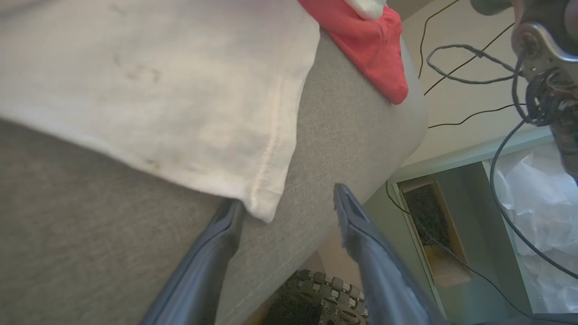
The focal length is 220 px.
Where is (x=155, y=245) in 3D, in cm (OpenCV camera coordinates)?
(-4.6, 2.6, 7.5)

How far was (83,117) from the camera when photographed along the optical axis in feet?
0.20

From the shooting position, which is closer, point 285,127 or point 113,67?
point 113,67

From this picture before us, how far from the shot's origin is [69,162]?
60mm

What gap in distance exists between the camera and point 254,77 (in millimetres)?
111

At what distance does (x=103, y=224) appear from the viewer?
0.213ft

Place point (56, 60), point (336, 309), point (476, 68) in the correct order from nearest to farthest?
point (56, 60) → point (336, 309) → point (476, 68)

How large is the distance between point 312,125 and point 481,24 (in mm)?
882

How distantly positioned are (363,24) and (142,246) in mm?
222

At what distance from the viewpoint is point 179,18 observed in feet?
0.29

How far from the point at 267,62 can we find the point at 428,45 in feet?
2.97

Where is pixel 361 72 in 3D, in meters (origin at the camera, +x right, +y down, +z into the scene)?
(0.073, -0.101, 0.222)

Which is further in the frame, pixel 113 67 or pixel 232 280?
pixel 232 280

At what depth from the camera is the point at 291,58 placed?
130 mm

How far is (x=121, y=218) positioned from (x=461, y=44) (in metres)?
0.97

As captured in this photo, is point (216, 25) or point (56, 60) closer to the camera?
point (56, 60)

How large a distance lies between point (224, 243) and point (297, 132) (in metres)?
0.09

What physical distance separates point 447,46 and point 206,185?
952 millimetres

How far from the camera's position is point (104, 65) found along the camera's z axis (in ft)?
0.23

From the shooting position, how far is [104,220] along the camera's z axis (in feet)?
0.21

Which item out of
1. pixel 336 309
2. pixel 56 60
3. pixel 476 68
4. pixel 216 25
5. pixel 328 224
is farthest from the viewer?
pixel 476 68

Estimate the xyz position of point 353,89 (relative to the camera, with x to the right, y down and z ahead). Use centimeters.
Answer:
(6.0, -7.8, 20.6)

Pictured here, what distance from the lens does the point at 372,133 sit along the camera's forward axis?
0.23 meters
